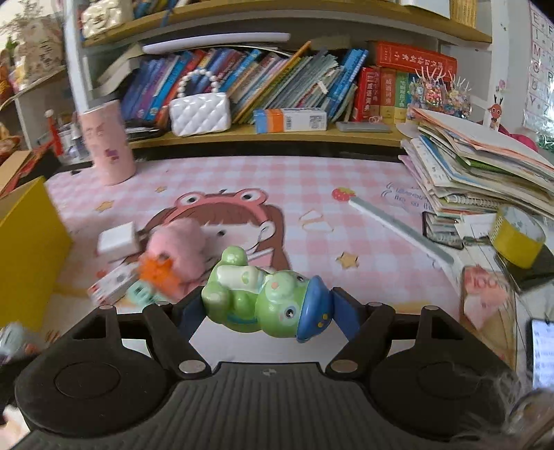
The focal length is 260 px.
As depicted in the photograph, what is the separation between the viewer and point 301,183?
16.55 inches

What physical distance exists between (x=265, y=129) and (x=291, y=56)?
17.0 cm

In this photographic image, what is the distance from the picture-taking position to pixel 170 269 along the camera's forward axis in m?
0.238

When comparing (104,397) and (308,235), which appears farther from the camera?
(308,235)

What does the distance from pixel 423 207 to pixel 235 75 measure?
1.494 ft

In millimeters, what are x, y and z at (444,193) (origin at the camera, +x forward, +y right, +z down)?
(312, 258, -54)

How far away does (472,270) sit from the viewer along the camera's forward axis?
21.9 centimetres

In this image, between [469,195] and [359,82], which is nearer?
[469,195]

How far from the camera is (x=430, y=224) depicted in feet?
1.052

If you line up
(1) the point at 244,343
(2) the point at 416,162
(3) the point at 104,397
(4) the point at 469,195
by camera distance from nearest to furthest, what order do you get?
(3) the point at 104,397
(1) the point at 244,343
(4) the point at 469,195
(2) the point at 416,162

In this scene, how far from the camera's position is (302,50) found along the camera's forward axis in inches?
17.02

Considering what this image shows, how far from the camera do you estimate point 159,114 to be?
21.64 inches

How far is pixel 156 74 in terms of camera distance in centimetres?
49.5

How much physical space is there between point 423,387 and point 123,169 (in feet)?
1.829

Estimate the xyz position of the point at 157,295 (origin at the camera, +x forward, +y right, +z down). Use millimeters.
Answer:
(234, -110, 64)

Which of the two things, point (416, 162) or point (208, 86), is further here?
point (208, 86)

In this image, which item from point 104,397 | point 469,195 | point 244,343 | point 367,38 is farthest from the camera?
point 367,38

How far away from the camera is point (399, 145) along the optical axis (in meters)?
0.482

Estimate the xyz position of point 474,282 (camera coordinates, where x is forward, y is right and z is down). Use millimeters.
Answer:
(208, 222, 56)

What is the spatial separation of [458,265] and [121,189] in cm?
56.9

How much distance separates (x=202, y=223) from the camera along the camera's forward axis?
34.8 cm

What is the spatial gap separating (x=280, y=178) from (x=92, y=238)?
325 millimetres

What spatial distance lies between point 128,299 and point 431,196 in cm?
44.8
